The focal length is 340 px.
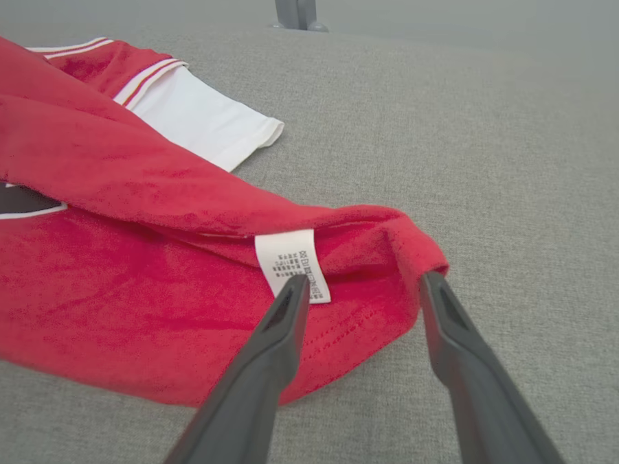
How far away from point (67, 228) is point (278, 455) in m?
0.145

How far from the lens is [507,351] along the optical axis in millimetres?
142

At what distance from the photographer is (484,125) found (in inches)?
9.26

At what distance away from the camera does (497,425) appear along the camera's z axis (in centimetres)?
5.5

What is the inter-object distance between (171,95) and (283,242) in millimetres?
179

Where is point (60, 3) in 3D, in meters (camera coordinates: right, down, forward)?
(-0.434, -0.402, 0.664)

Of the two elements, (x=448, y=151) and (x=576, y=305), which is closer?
(x=576, y=305)

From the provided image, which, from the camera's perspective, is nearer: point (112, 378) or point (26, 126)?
point (112, 378)

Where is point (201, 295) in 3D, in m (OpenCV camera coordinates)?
(-0.050, 0.030, 0.166)

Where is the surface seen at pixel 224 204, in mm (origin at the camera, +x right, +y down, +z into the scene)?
(-36, -12, 153)

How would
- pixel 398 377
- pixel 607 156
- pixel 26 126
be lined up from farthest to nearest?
pixel 607 156
pixel 26 126
pixel 398 377

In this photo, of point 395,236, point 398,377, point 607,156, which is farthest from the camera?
point 607,156

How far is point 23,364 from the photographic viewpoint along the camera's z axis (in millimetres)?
154

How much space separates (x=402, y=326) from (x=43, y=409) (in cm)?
15.0

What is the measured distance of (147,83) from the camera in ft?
0.853

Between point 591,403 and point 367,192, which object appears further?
point 367,192

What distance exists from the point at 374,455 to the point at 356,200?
12.7cm

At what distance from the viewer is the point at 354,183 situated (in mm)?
203

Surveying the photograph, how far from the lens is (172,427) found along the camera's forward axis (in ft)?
0.459

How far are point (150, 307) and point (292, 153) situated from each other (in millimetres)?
118

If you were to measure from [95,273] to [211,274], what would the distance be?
0.167 ft

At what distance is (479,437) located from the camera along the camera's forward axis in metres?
0.056

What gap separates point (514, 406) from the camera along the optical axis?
57mm
